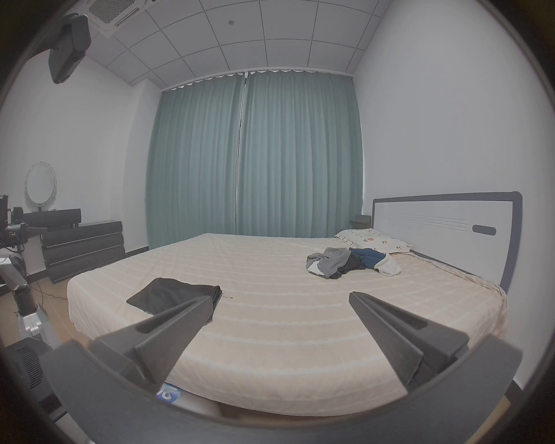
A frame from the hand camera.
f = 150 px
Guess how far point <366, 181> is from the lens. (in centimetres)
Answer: Depth: 176.4 cm.
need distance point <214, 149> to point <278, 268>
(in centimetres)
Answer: Just about 187.5 cm.
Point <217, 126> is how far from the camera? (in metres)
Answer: Roughly 1.821 m from the viewpoint.
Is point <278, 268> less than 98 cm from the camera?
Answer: yes
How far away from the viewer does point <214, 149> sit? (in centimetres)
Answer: 185.9 cm from the camera.
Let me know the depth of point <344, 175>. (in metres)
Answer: The camera is 1.839 m from point <344, 175>.
